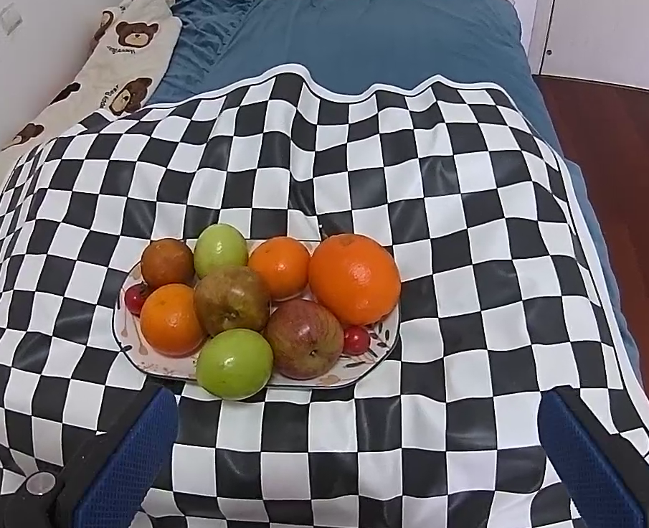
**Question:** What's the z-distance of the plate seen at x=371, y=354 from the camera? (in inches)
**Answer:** 15.3

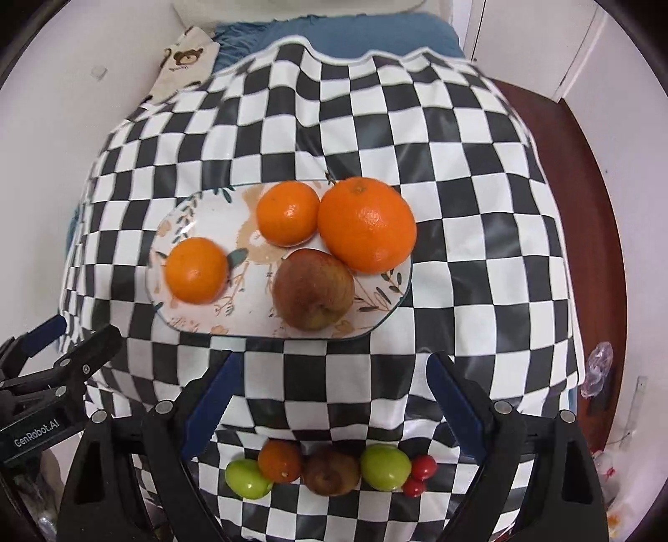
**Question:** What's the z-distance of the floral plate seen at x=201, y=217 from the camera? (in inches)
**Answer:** 10.3

